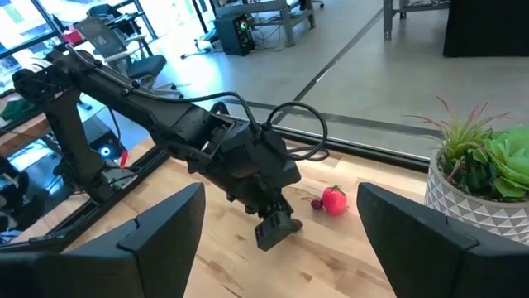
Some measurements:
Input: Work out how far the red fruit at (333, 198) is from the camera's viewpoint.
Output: 47.7 centimetres
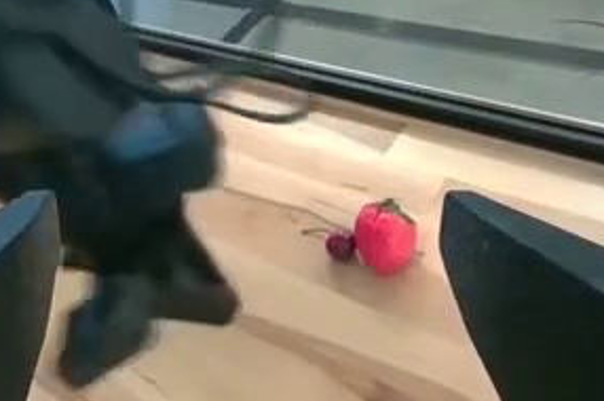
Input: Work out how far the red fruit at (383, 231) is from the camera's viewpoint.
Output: 47.7 centimetres
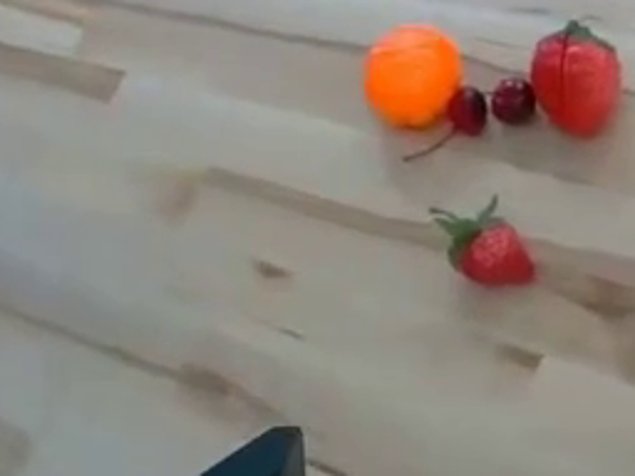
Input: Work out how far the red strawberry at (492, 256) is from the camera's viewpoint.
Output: 36.9 centimetres
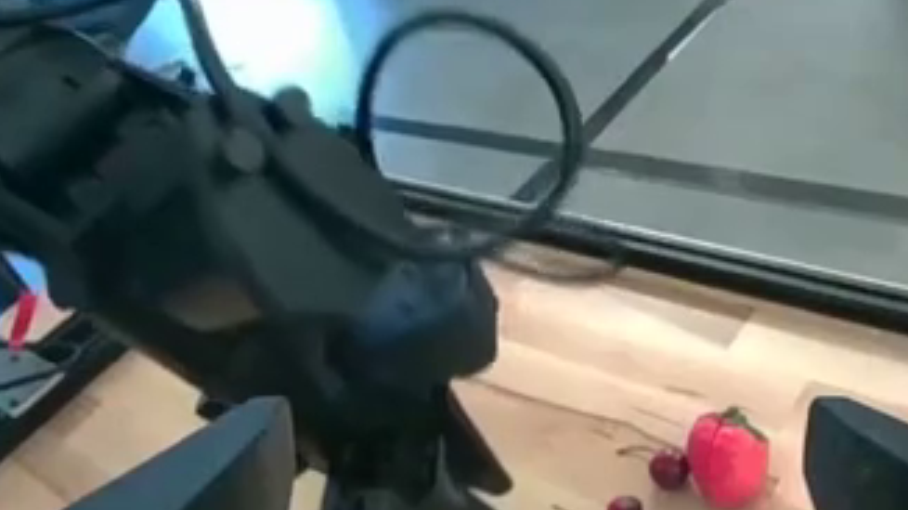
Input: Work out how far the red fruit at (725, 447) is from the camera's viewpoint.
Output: 47.7 centimetres
